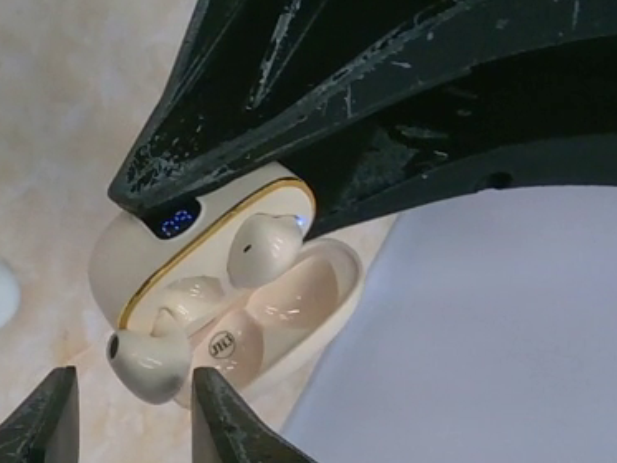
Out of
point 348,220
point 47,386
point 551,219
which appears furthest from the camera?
point 551,219

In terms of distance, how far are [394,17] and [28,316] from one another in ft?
1.044

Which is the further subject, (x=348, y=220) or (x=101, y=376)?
(x=101, y=376)

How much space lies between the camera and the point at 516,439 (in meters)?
0.583

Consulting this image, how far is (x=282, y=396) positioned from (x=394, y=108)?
0.477 meters

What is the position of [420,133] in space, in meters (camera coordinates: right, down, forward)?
(0.025, -0.023, 0.183)

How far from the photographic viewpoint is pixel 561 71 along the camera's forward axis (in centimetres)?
18.0

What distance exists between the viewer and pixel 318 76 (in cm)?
15.7

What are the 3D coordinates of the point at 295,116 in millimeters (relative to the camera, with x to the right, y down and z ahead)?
(-3, -23, 151)

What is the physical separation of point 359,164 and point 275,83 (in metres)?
0.034

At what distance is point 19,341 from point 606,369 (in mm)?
435

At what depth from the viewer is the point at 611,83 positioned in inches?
6.94

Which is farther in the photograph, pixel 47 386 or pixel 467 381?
pixel 467 381

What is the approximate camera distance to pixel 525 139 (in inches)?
6.89

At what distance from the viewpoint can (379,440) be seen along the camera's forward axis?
2.043 feet

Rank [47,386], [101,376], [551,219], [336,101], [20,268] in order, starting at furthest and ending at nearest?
1. [551,219]
2. [101,376]
3. [20,268]
4. [336,101]
5. [47,386]

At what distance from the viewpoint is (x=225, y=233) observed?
0.500 feet

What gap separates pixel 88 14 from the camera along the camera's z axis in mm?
396

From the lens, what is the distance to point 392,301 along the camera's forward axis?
689 mm

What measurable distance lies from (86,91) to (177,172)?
10.94 inches

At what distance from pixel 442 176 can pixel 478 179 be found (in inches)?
0.40

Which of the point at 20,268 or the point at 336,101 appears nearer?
the point at 336,101

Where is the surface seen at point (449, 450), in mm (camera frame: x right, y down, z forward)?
(110, 177, 598)
